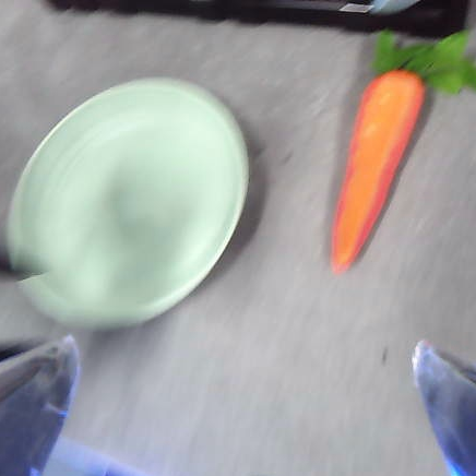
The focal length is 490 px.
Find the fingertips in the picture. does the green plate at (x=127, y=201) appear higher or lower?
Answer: In the picture, the green plate at (x=127, y=201) appears higher than the fingertips.
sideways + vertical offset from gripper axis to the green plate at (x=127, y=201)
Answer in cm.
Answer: Aligning the claw with the green plate at (x=127, y=201) in the tool frame takes 10.2cm to the left and 3.1cm down.
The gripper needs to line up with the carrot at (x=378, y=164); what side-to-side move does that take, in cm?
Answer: From here, 8.9cm to the right.
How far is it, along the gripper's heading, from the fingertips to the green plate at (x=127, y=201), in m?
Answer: Still 0.286m.
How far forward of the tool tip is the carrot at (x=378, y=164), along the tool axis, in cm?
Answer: 22.4cm in the pointing direction.
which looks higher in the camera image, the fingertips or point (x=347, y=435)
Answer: The fingertips are higher in the camera image.
